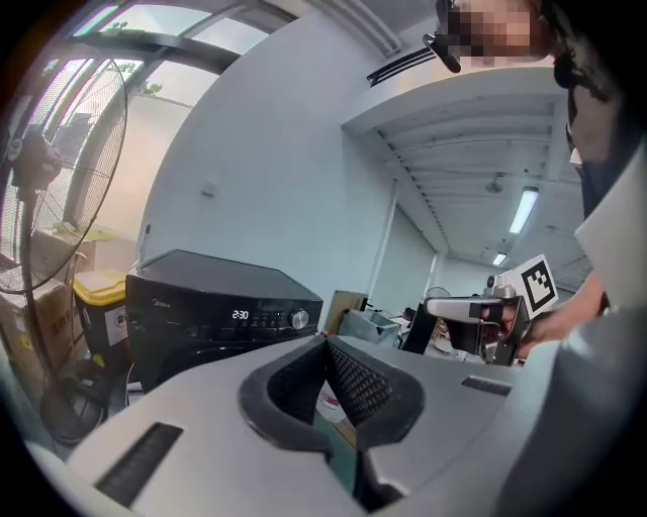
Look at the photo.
Q: How far does the camera sit from the machine near [202, 313] (meters)?
A: 0.31
Q: Could you estimate how much farther the spot at [407, 262] is from the camera than the spot at [224, 230] (meters)?
A: 2.23
Q: What's the camera's distance to the spot at [398, 233] (meters)?
A: 2.69
Q: Tell me the distance from the camera to the spot at [245, 274]. (in meters)
A: 0.60
Q: How much distance separates the camera from the spot at [283, 198] (meters)?
A: 1.16
Q: If you measured straight from the machine near [202, 313] to the spot at [224, 230] with a ruler, what would you get (meters)?
A: 0.82
Q: Which has the larger distance to the camera, the spot at [396, 237] or the spot at [372, 307]?
A: spot at [396, 237]
